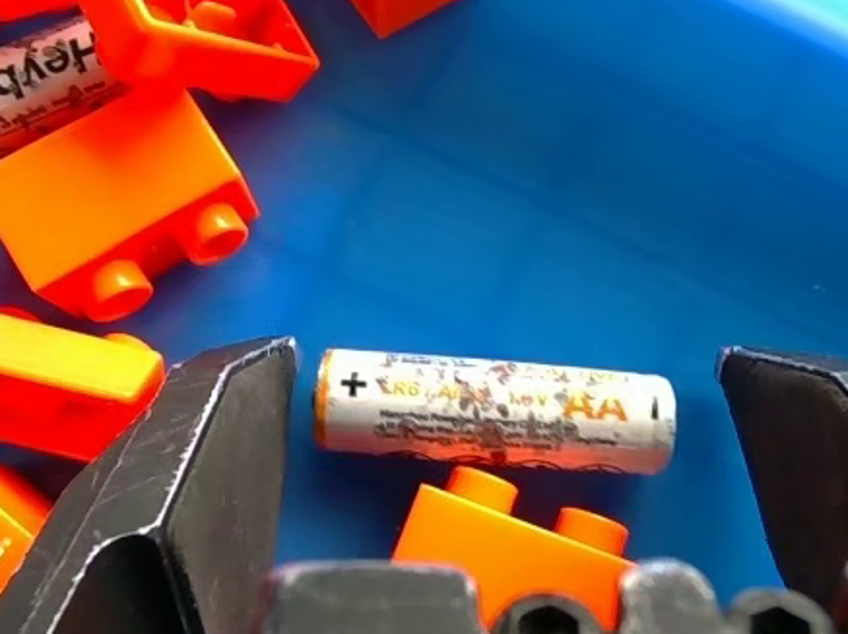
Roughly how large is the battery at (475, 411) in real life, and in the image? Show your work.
Actual span ≈ 4.9 cm
Endpoints: (314, 399), (674, 426)
Span in the image = sqrt((674 - 314)^2 + (426 - 399)^2) = 361 px
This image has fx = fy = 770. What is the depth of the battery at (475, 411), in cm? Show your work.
Depth = focal length * actual span / span in the image = 770 * 4.9 / 361 = 10.5 cm
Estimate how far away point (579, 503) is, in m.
0.114
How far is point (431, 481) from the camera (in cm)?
11.5
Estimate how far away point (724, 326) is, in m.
0.121
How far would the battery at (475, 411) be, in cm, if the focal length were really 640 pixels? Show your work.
Depth = focal length * actual span / span in the image = 640 * 4.9 / 361 = 8.7 cm
